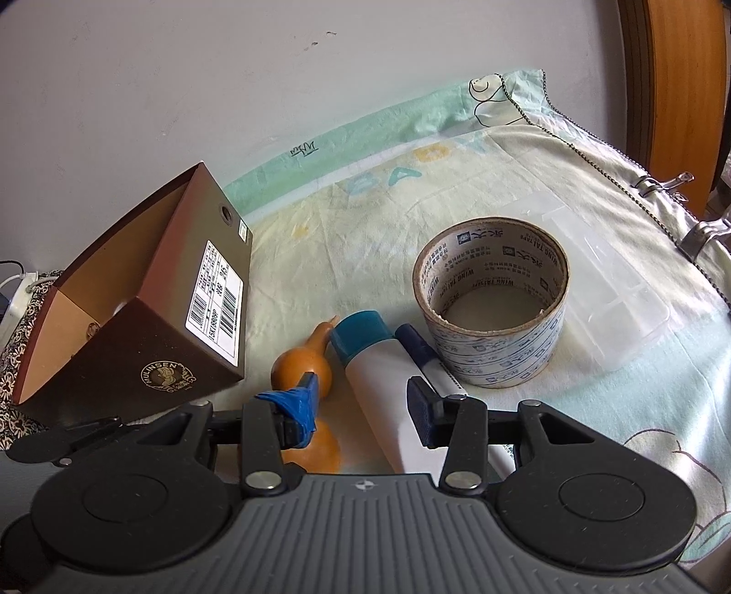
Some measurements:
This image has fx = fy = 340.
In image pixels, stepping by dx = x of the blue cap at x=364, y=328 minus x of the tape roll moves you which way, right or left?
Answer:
left
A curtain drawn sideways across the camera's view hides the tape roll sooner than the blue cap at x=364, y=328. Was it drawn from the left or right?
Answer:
right
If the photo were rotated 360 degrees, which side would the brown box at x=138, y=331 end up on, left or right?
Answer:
left
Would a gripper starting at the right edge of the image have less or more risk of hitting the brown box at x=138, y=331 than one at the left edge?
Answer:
less
